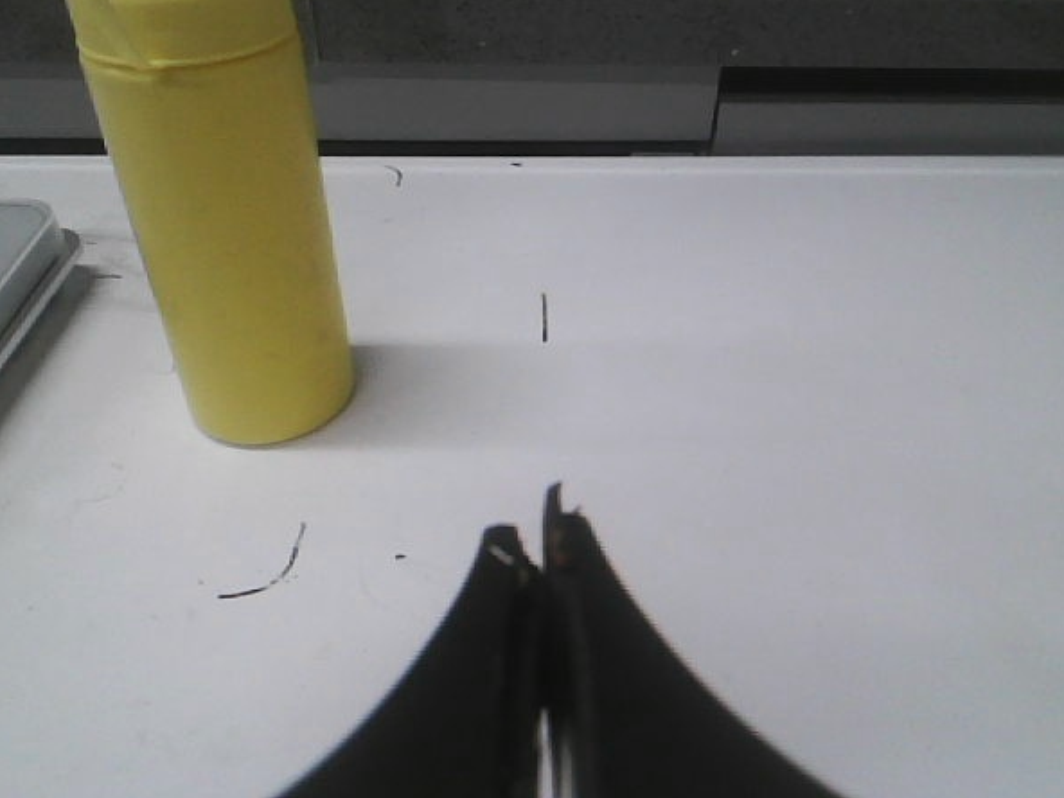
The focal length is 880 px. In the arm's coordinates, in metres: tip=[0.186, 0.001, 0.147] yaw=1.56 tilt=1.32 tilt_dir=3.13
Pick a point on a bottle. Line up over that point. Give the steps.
Bottle: at (223, 207)
Where the gripper would land: below the picture
Error right in the picture: about -0.094 m
Error up in the picture: about 0.165 m
Picture right, in the arm's axes = (cos(yaw), sin(yaw)) = (cos(1.56), sin(1.56)) = (0.011, 1.000)
Picture up, in the arm's axes = (-sin(yaw), cos(yaw)) = (-1.000, 0.011)
Move = error right * picture right + error up * picture up = -0.094 * (0.011, 1.000) + 0.165 * (-1.000, 0.011) = (-0.166, -0.092) m
New position = tip + move = (0.186, 0.001) + (-0.166, -0.092) = (0.020, -0.091) m
Distance to move = sqrt((-0.166)^2 + (-0.092)^2) = 0.190 m
Already lined up (within 0.02 m)? 0.190 >= 0.02, so no
